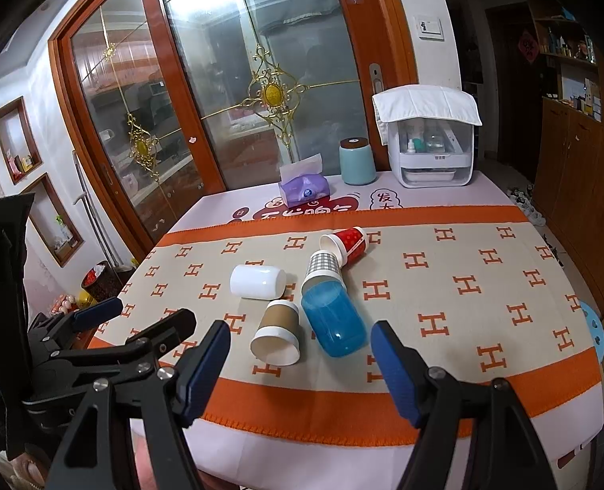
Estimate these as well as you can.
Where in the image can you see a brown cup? (277, 332)
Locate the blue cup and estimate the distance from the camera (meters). (333, 320), 0.323 m
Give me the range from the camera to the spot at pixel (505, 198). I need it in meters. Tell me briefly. Estimated at 0.533 m.
